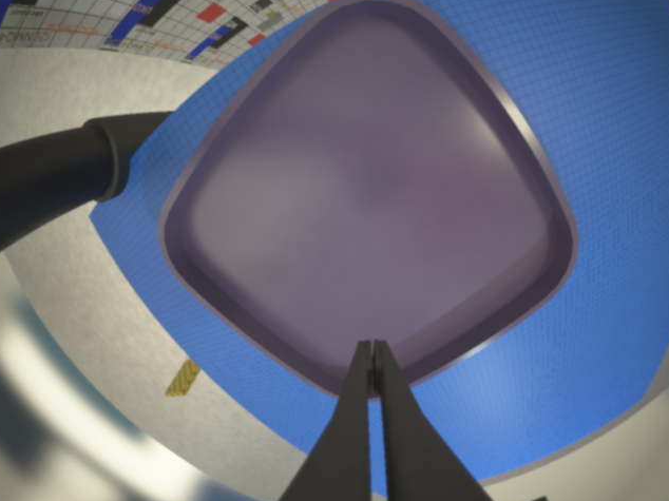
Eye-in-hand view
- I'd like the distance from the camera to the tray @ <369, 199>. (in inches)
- About 7.8 in
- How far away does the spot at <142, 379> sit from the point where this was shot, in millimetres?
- About 1920 mm
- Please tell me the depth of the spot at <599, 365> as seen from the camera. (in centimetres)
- About 25.9 cm
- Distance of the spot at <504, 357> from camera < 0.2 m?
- No
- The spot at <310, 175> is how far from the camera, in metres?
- About 0.196 m
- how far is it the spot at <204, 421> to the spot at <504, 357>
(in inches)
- About 107.3 in
